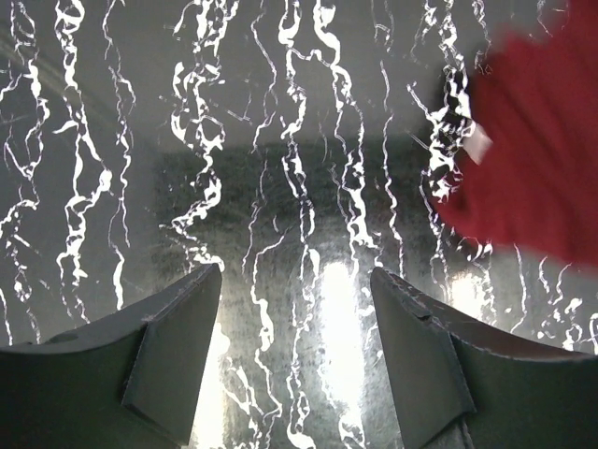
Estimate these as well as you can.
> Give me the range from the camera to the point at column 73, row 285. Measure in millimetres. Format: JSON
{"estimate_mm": 354}
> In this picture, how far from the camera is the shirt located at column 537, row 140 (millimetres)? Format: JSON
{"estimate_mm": 393}
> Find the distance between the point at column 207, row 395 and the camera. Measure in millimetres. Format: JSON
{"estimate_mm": 368}
